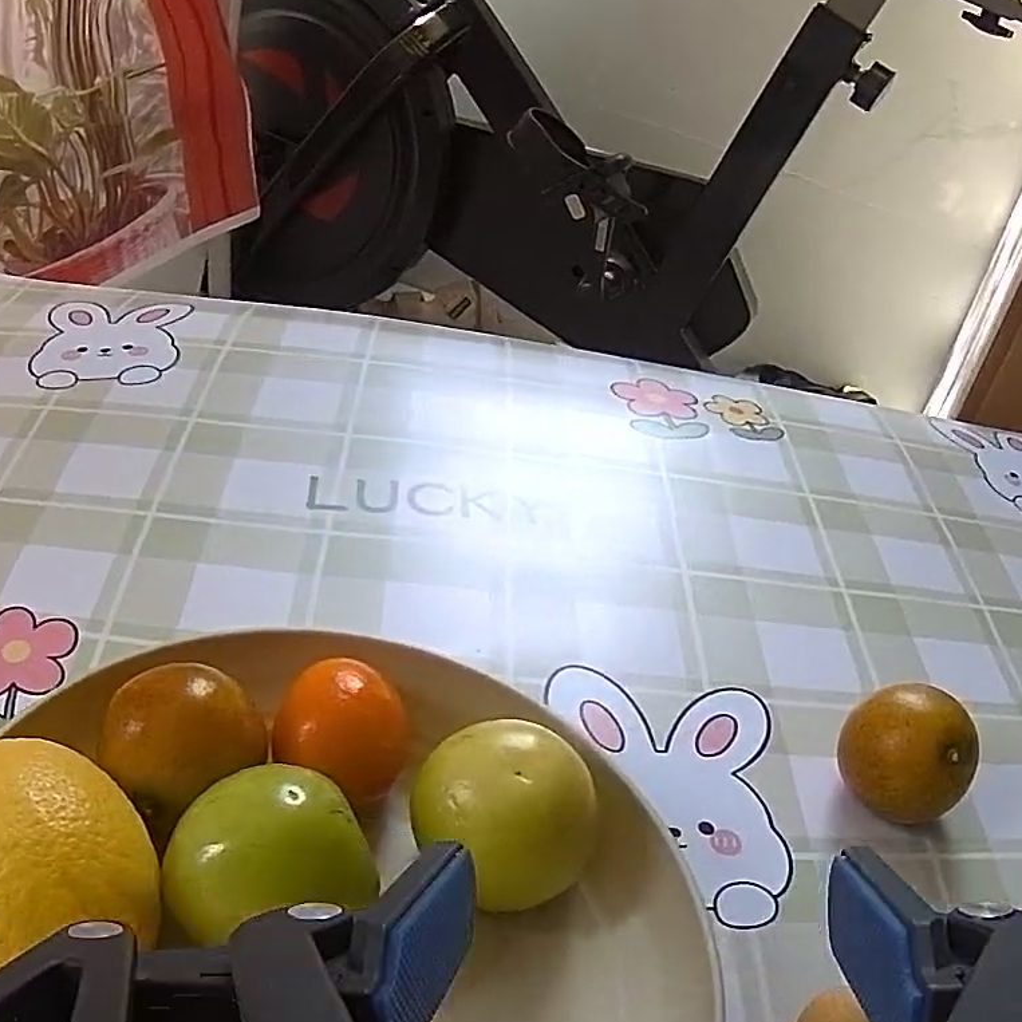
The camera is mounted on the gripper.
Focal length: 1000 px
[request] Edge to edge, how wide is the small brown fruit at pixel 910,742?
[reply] 41mm
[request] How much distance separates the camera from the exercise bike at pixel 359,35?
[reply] 963mm
